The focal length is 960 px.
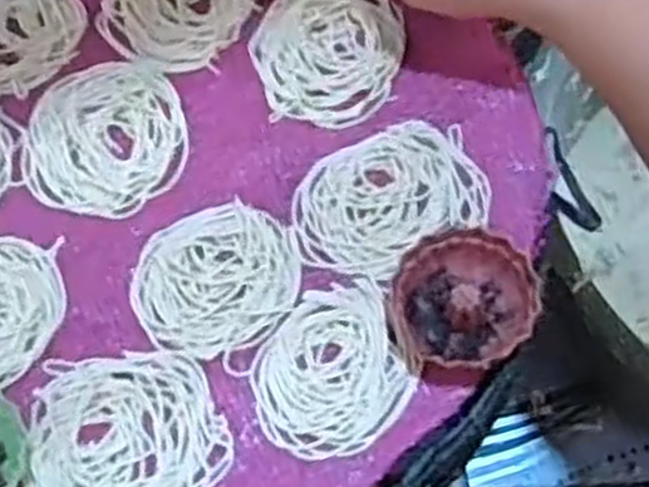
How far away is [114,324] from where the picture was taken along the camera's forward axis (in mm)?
428

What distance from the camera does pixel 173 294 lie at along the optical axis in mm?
429

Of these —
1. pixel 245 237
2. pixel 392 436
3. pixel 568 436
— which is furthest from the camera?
pixel 568 436

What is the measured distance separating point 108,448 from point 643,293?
1.424ft

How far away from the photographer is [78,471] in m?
0.393

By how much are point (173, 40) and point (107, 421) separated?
0.195 m

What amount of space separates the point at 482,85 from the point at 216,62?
131 millimetres

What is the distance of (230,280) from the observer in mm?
430

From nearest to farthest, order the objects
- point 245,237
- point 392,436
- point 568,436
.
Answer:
point 392,436, point 245,237, point 568,436

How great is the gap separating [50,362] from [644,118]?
27.7 centimetres

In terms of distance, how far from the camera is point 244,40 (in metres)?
0.485

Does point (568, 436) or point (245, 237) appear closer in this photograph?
point (245, 237)

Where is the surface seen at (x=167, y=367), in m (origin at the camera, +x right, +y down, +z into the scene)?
(-0.067, 0.053, 0.415)

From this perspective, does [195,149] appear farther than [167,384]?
Yes

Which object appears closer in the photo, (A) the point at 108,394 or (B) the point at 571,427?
(A) the point at 108,394

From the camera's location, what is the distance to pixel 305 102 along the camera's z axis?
0.469 metres

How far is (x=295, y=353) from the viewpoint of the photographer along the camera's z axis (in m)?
0.412

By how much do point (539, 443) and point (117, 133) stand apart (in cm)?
39.0

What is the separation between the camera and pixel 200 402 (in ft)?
1.332

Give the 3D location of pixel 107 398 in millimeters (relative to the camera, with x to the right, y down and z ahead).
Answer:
(-91, 65, 409)

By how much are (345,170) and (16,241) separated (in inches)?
6.03

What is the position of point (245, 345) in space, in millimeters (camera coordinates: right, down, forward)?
(-34, 44, 416)

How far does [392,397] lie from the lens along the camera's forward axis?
400 millimetres
